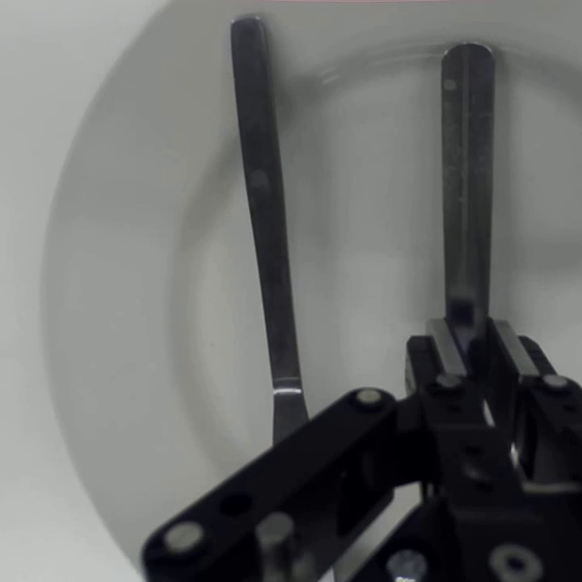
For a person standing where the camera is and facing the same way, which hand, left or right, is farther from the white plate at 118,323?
right
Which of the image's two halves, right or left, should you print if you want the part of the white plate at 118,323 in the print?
left
